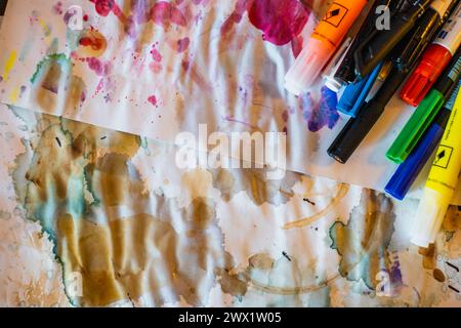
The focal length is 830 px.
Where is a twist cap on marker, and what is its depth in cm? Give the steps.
Pixel: (425, 74)
Opposite edges: (407, 101), (444, 47)
Apparent size = √((444 - 407)² + (101 - 47)²) = 65 px
Real size ≈ 3.6 cm
Distance = focal length · real size / apparent size = 830 · 3.6 / 65 = 46.0 cm
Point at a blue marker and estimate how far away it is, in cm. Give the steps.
Pixel: (358, 93)
Opposite edges: (341, 112), (381, 64)
Apparent size = √((381 - 341)² + (112 - 64)²) = 62 px
Real size ≈ 3.5 cm
Distance = focal length · real size / apparent size = 830 · 3.5 / 62 = 46.9 cm
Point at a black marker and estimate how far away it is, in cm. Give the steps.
Pixel: (384, 93)
Opposite edges: (337, 160), (431, 15)
Apparent size = √((431 - 337)² + (160 - 15)²) = 173 px
Real size ≈ 9.5 cm
Distance = focal length · real size / apparent size = 830 · 9.5 / 173 = 45.6 cm
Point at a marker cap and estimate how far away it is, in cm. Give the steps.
Pixel: (414, 163)
Opposite edges: (392, 196), (449, 112)
Apparent size = √((449 - 392)² + (196 - 112)²) = 102 px
Real size ≈ 5.5 cm
Distance = focal length · real size / apparent size = 830 · 5.5 / 102 = 44.8 cm
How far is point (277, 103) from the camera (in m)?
0.471
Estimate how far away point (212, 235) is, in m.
0.453
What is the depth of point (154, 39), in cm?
48.2
